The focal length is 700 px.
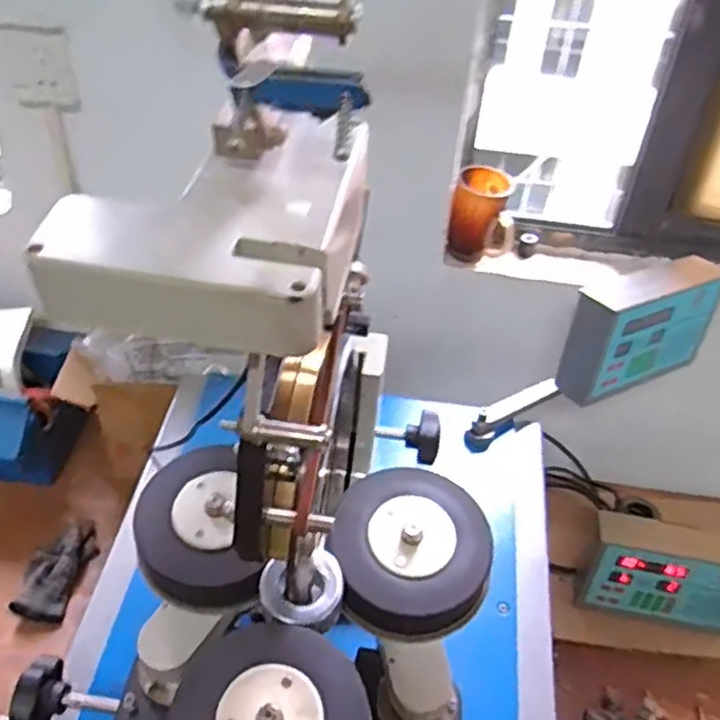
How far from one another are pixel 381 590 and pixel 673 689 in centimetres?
62.0

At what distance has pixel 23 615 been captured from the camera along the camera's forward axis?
943 millimetres

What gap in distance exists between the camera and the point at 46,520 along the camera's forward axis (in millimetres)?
1111

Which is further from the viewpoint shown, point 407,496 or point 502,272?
point 502,272

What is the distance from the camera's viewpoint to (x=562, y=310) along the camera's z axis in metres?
1.010

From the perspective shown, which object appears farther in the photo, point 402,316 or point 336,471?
point 402,316

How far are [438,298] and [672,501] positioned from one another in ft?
1.684

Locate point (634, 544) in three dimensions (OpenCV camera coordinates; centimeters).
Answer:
(36.0, 24.2, 91.7)

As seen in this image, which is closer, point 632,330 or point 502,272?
point 632,330

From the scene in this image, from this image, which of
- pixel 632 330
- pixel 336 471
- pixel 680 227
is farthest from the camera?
pixel 680 227

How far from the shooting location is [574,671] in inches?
37.72

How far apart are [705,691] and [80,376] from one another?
0.973m

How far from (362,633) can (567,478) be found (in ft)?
2.056

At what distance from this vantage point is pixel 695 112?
0.920 m

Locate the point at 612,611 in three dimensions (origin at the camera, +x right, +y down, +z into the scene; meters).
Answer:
(0.365, 0.364, 1.013)

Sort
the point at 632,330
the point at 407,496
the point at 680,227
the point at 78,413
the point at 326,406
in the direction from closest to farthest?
the point at 326,406, the point at 407,496, the point at 632,330, the point at 680,227, the point at 78,413

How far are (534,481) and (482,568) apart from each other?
14.00 inches

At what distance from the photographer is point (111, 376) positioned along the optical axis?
1025mm

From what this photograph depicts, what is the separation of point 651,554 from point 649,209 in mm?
476

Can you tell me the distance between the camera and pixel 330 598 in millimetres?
533

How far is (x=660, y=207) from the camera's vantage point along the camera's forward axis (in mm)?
992

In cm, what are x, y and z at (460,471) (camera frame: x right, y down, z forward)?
(13.0, 14.4, 90.5)

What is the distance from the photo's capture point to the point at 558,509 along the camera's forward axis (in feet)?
3.864
